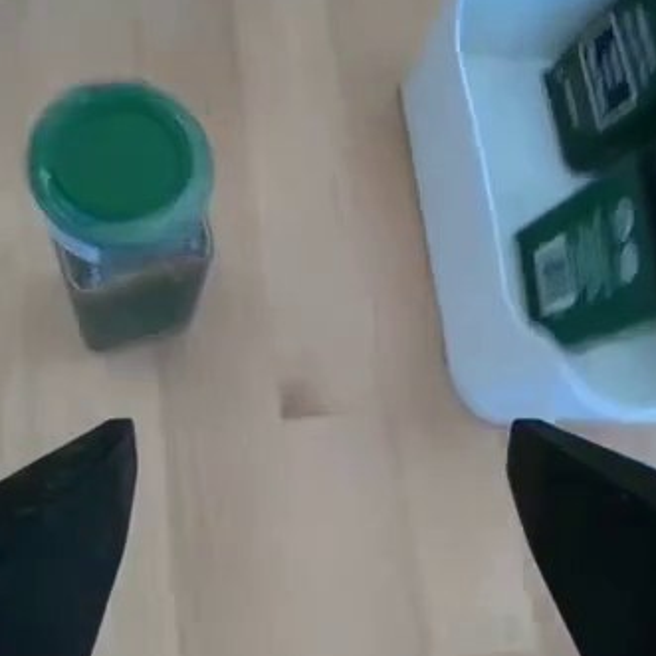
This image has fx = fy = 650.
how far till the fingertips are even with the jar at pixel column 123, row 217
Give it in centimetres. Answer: Approx. 5.6 cm.
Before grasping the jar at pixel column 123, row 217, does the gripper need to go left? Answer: Yep.
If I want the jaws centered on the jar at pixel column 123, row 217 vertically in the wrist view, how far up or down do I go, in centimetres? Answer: Up 3.1 cm.
